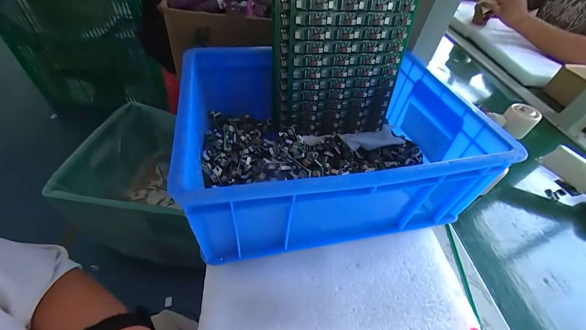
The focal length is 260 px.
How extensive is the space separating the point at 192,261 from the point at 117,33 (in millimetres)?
1246

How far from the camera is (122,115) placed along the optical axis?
1.030m

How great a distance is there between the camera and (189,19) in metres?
0.412

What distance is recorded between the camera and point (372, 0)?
300mm

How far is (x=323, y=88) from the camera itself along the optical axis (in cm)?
36.0

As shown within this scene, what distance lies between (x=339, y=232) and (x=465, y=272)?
0.177m

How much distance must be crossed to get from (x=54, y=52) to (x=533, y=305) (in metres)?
2.013

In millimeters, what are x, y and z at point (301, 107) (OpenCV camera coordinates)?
(12, -81, 370)

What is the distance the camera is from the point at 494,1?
84.6 cm

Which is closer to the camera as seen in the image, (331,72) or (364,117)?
(331,72)

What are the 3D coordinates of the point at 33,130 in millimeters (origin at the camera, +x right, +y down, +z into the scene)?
(-1539, -205, 1544)

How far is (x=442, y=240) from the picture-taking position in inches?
14.05

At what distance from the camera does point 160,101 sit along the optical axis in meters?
1.576

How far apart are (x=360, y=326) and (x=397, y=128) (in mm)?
310

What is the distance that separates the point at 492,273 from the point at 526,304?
4.4 cm

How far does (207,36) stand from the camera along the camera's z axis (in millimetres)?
435

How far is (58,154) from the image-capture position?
5.298 ft

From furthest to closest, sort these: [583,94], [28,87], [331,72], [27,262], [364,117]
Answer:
[28,87] → [583,94] → [364,117] → [331,72] → [27,262]

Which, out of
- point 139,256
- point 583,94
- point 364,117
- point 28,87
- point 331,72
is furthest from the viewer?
point 28,87

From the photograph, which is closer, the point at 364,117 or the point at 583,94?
the point at 364,117

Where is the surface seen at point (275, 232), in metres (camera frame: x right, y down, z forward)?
(-0.018, 0.070, 0.267)

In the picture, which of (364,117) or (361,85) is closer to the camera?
(361,85)

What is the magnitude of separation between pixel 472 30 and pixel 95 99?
190.3 cm
